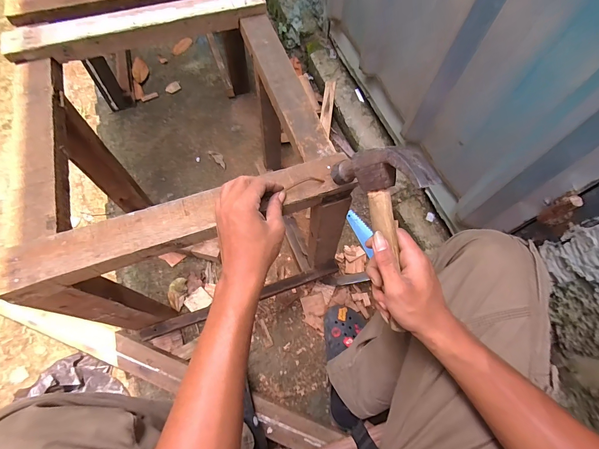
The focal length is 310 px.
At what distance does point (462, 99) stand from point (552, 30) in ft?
0.599

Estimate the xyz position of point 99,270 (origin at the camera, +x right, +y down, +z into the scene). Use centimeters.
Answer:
(-24.7, 5.6, 37.8)

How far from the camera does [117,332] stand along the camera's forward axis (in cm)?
68.8

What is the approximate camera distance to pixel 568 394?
62.9 centimetres

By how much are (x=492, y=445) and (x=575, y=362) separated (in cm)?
41.7

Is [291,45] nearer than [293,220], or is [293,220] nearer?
[293,220]

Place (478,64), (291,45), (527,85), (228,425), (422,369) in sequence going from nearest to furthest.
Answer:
(228,425)
(422,369)
(527,85)
(478,64)
(291,45)

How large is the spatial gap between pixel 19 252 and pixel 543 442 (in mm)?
589

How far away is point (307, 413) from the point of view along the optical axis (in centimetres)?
67.5

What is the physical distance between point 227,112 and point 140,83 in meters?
0.346

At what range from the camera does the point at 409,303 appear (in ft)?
1.062

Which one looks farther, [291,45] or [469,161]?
[291,45]

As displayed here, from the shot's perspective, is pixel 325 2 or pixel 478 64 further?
pixel 325 2

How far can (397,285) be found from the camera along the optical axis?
0.325 m

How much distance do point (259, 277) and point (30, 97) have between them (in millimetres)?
509

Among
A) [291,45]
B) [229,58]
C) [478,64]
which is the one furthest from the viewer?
[291,45]

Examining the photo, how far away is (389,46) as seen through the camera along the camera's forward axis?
2.487 feet

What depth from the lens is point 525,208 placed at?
1.862 feet

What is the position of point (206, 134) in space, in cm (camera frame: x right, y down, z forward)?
(-30.1, -29.0, 99.2)

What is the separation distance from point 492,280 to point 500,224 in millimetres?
320

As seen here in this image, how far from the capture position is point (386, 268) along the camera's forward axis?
13.19 inches

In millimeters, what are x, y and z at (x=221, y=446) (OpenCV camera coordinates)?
(-64, 182, 252)

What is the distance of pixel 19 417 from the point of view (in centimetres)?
24.2
